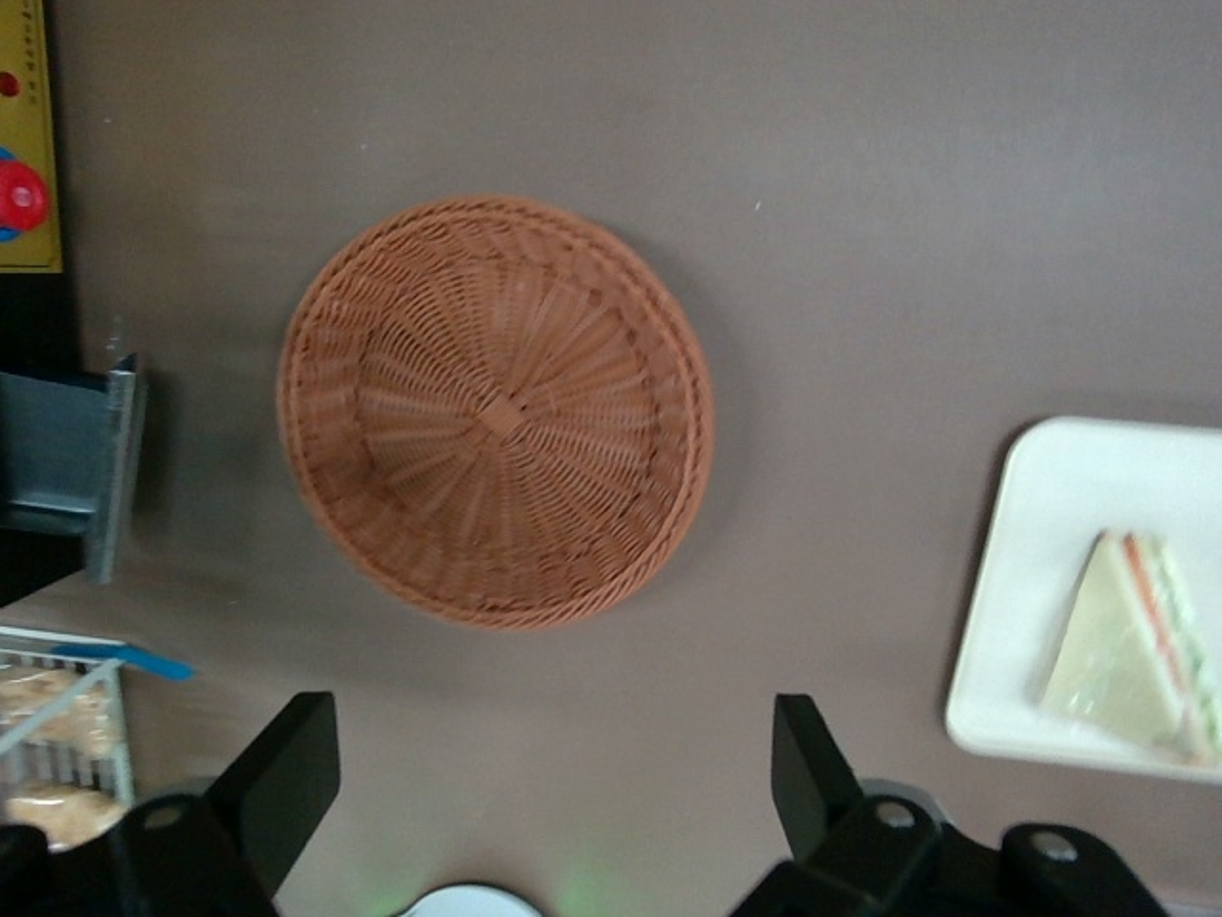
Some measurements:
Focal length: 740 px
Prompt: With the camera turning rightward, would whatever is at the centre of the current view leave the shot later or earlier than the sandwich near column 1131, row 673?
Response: earlier

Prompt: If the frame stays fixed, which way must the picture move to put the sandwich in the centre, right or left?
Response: left

